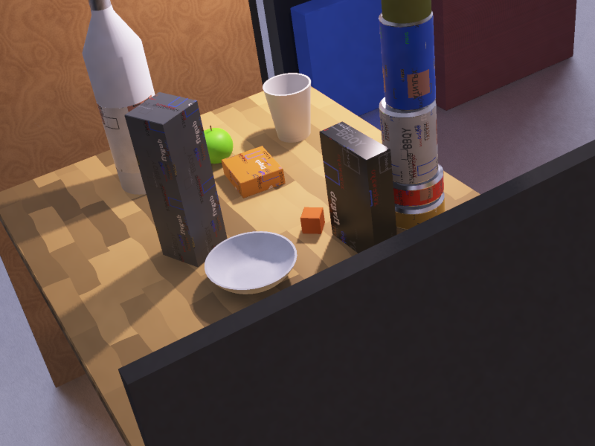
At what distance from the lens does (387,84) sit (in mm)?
1085

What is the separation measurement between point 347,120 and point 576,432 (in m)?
0.66

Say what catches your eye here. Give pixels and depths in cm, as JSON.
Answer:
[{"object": "can", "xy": [410, 143], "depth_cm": 111.1}, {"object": "bowl", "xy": [251, 262], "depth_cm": 116.9}]

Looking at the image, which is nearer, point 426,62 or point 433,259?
point 433,259

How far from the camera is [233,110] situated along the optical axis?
1.55 meters

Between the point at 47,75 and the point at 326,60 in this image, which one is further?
the point at 326,60

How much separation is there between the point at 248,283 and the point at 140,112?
0.863 feet

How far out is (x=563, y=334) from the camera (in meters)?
0.90

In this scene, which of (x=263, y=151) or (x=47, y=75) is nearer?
(x=263, y=151)

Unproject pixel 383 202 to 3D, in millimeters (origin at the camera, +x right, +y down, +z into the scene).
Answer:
(109, -26, 1084)

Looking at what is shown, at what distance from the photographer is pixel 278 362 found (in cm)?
69.4

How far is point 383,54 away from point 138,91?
0.40 meters

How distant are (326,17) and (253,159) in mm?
1261

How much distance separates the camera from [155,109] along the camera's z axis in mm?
1084

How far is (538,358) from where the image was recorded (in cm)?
89.6

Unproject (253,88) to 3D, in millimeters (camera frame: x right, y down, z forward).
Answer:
(-94, -285, 1810)

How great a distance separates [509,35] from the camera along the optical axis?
267.0 cm

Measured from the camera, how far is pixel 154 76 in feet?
5.51
